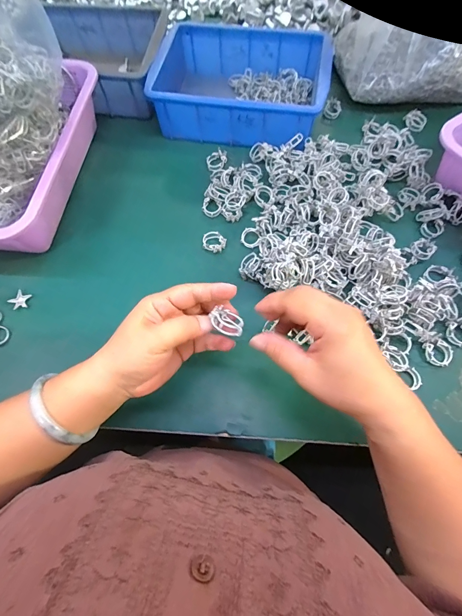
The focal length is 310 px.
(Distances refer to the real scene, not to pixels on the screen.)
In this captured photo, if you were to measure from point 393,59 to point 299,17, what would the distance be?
0.639 ft

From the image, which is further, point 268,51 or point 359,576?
point 268,51

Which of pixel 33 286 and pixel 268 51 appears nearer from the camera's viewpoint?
pixel 33 286

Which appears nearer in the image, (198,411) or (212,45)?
(198,411)

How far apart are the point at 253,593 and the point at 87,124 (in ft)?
1.79

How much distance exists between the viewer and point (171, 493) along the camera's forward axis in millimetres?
203

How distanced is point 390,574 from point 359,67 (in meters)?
0.58

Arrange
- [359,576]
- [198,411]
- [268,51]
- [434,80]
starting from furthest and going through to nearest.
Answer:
[268,51] > [434,80] > [198,411] > [359,576]

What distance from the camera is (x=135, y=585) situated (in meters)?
0.15

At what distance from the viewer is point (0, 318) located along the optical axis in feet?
1.19

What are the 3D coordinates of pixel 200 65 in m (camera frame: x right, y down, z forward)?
(-0.052, -0.411, 0.520)

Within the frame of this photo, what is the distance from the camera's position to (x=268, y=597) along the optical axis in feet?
0.52

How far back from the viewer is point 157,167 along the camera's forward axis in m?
0.46

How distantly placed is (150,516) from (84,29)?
727 mm

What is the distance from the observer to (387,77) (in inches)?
17.37

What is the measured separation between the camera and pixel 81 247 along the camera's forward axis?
0.40 meters

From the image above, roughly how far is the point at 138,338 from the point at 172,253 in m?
0.18

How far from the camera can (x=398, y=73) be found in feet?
1.46

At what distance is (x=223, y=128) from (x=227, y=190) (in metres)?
0.10

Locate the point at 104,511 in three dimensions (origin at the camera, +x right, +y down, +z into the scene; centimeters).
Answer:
(-7.5, 12.0, 18.0)

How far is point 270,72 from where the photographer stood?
498mm

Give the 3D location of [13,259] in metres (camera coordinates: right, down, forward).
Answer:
(-0.283, -0.064, 0.400)

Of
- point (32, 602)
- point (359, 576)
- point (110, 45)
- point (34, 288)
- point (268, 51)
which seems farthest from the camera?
point (110, 45)
